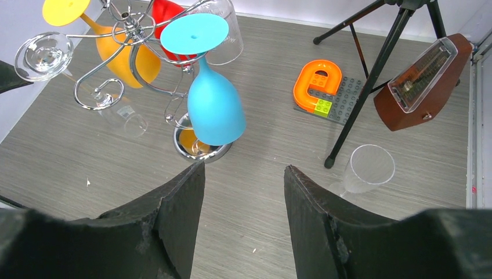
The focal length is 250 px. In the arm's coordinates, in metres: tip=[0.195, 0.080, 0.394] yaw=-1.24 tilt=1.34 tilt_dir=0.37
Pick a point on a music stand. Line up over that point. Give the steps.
Music stand: at (402, 18)
Going straight down, the gripper lands at: (273, 234)
Error right in the image ≈ 0.211 m
Error up in the image ≈ 0.271 m
Image right, in the arm's axes = (cos(yaw), sin(yaw)) = (cos(-1.24), sin(-1.24)) = (0.325, -0.946)
Image up, in the arm's axes = (-sin(yaw), cos(yaw)) = (0.946, 0.325)
Move = error right × image right + error up × image up = 0.211 × (0.325, -0.946) + 0.271 × (0.946, 0.325) = (0.325, -0.112) m
Target = tip + move = (0.195, 0.080) + (0.325, -0.112) = (0.520, -0.032) m
Length of the move = √(0.325² + (-0.112)²) = 0.344 m
Lined up already (within 0.02 m)? 0.344 ≥ 0.02, so no
